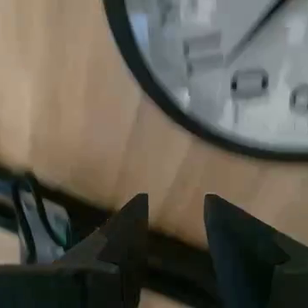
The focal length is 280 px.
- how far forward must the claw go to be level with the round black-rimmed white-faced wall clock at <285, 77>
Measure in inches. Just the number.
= 3.3
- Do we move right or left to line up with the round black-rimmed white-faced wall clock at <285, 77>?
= right
